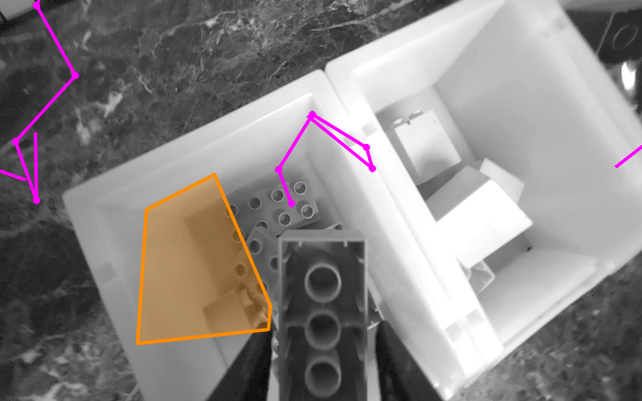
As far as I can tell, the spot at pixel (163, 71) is 19 cm from the camera.
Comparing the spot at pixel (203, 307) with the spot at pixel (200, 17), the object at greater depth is the spot at pixel (200, 17).
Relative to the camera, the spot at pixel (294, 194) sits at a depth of 17 cm.
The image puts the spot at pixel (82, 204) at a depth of 10 cm.
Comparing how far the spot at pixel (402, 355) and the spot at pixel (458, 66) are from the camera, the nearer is the spot at pixel (402, 355).
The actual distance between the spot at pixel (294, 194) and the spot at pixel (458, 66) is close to 15 cm.
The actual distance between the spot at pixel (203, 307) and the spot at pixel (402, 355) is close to 11 cm.
